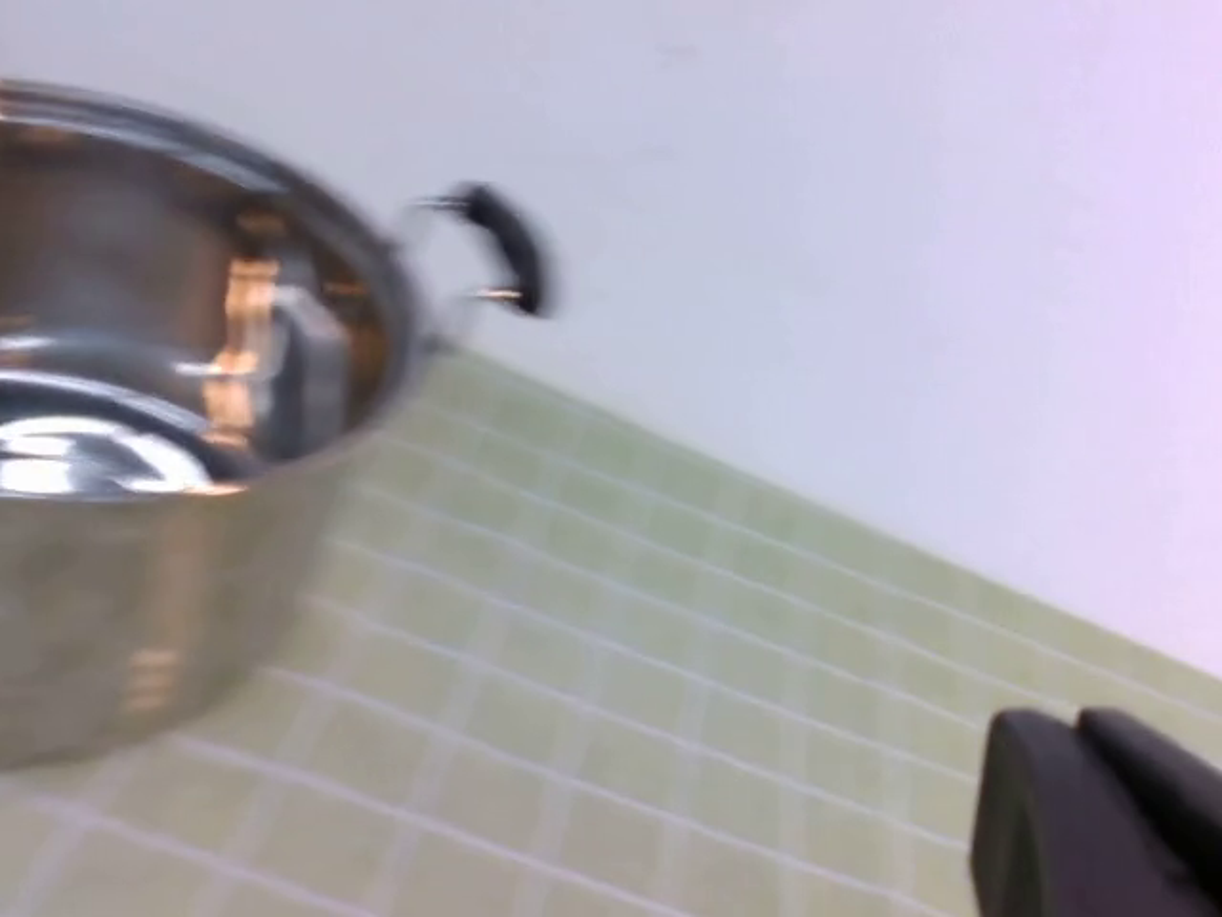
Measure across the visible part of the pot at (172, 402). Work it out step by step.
True size ≈ 21.3 cm
Edges: (222, 136), (222, 690)
Size in the image = 690 - 136 = 554 px
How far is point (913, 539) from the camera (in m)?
0.68
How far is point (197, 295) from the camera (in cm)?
47.8
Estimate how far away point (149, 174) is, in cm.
45.3
